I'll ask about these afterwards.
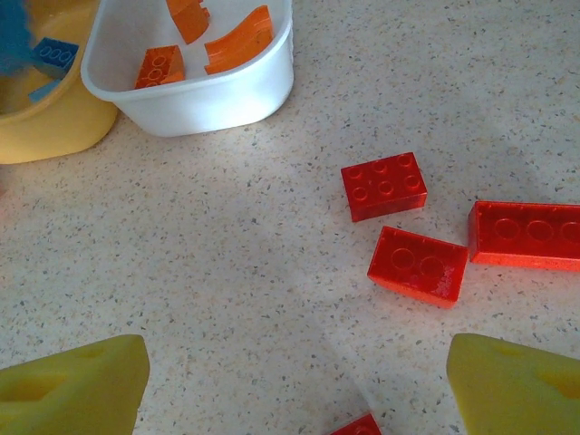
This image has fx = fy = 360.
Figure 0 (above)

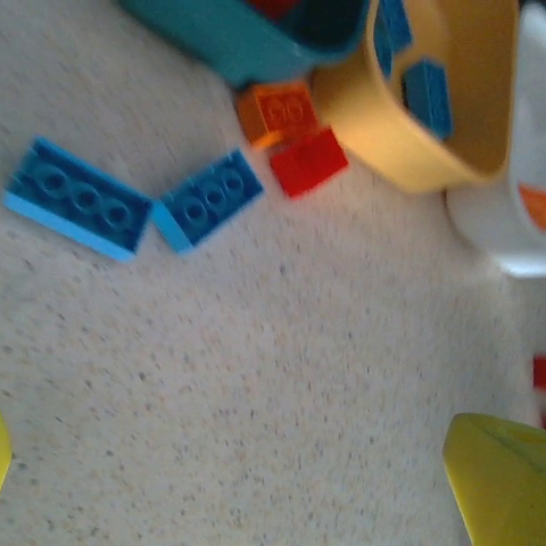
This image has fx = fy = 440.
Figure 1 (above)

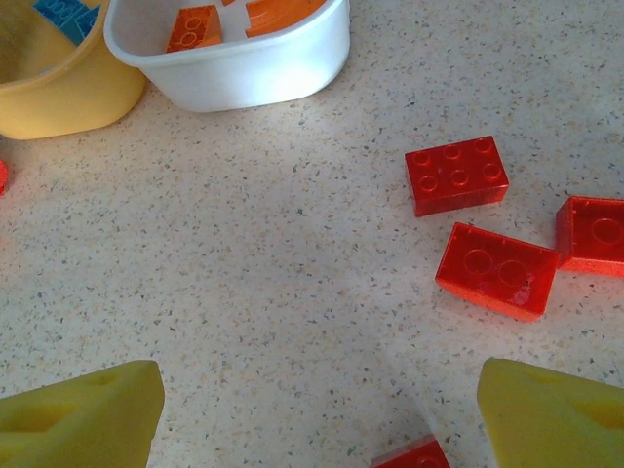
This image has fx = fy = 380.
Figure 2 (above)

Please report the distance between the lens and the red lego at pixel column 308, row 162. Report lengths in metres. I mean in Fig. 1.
0.286 m

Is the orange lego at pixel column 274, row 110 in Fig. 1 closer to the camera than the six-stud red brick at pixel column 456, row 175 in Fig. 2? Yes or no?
No

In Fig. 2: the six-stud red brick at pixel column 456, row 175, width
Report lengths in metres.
0.048 m

